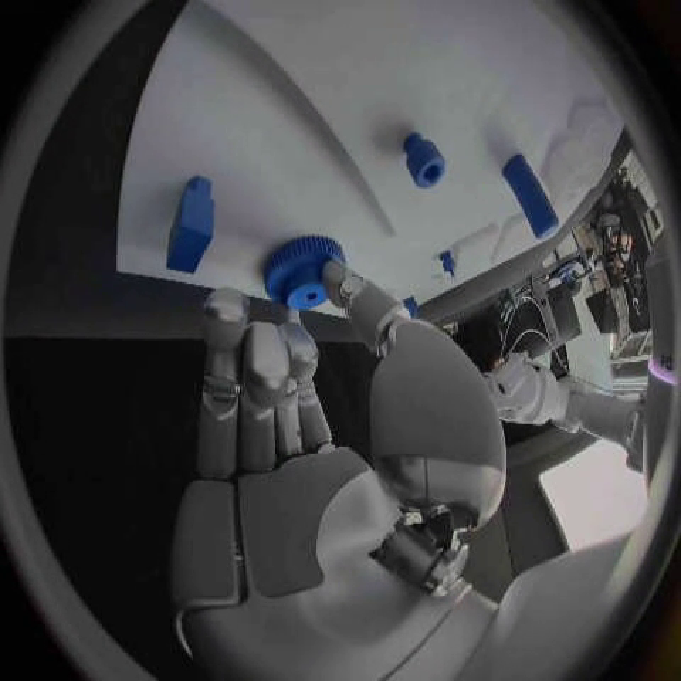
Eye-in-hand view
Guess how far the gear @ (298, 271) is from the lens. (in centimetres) It's 11.8 centimetres away.
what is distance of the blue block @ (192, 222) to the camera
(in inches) About 1.9 inches.
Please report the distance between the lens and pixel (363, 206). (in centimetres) Maybe 9.8 centimetres.
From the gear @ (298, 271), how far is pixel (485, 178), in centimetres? About 13.2 centimetres, straight-line.
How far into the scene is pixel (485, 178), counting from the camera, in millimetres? About 81 millimetres from the camera.
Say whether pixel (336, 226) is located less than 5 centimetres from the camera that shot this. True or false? false
